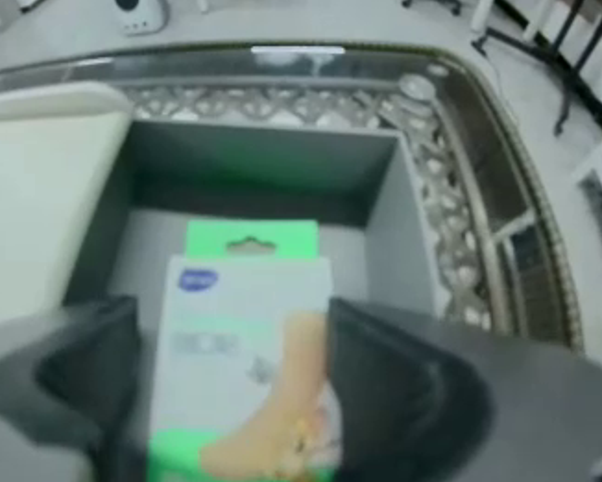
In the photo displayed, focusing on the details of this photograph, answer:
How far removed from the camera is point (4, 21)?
1.17m

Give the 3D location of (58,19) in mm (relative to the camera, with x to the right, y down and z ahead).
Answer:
(-2101, -1899, 1284)

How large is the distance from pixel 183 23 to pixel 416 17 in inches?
60.21

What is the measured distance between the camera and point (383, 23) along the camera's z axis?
1347 millimetres

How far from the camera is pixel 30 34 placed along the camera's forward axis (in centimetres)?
118.7

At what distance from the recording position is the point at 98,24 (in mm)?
1231

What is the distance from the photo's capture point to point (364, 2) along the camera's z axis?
57.10 inches

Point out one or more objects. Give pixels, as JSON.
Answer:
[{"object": "open grey container", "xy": [263, 159]}, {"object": "small package", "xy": [240, 381]}]

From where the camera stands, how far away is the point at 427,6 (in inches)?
58.46

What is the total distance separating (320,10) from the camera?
138.1cm

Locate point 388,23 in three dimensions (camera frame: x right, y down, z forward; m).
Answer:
(0.610, -1.239, 1.351)

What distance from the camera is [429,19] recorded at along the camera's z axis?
1408 millimetres
